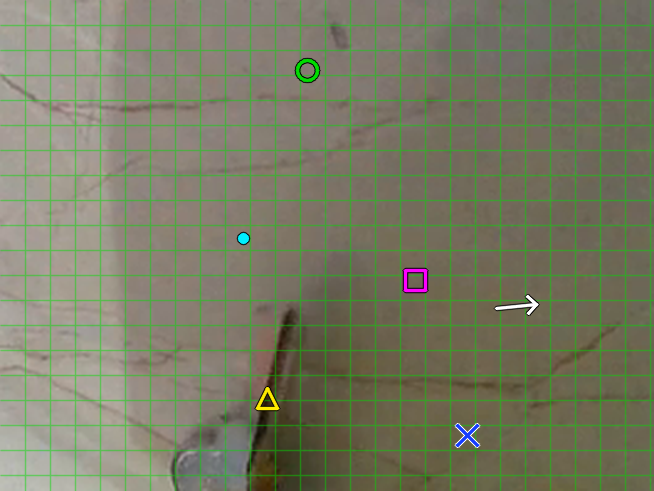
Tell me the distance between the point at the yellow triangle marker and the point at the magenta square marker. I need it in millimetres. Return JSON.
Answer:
{"estimate_mm": 20}
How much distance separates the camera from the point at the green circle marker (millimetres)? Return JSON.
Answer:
{"estimate_mm": 75}
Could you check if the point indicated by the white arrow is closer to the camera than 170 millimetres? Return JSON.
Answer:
{"estimate": true}
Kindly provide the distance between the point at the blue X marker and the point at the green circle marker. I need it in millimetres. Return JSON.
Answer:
{"estimate_mm": 35}
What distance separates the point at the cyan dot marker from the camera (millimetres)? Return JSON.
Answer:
{"estimate_mm": 85}
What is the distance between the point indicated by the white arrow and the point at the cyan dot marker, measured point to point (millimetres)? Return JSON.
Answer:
{"estimate_mm": 25}
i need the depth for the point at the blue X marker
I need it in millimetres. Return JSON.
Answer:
{"estimate_mm": 85}
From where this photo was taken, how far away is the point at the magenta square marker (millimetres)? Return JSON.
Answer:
{"estimate_mm": 80}
